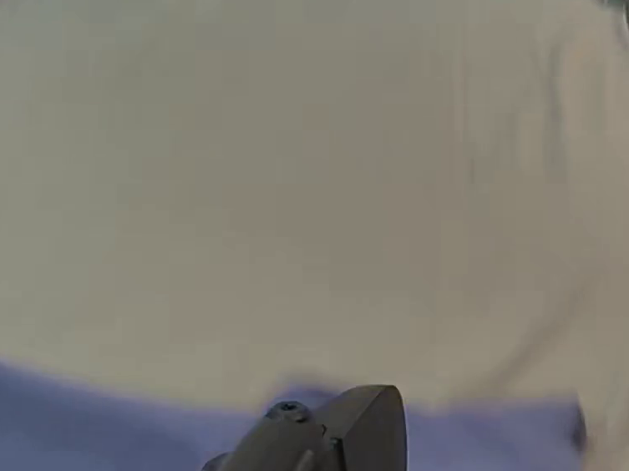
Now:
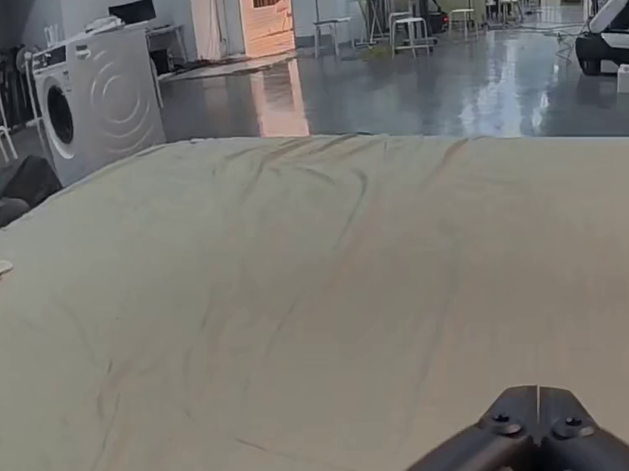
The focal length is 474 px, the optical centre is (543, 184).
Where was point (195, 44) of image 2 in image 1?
out of view
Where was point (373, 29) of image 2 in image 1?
out of view
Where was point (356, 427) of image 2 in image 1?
[130, 171]
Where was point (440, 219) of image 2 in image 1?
[247, 6]
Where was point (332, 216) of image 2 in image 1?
[153, 13]
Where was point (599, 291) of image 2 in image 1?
[368, 57]
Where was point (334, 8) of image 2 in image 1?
out of view
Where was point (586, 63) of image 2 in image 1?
out of view
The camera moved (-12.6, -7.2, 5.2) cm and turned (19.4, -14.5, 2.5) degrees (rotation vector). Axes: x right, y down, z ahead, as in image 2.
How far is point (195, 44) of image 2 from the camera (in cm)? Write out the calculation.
Same point in image 1: out of view, so can't triangulate
Estimated depth: about 559.8 cm
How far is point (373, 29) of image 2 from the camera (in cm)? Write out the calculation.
Same point in image 1: out of view, so can't triangulate
Estimated depth: about 635.0 cm
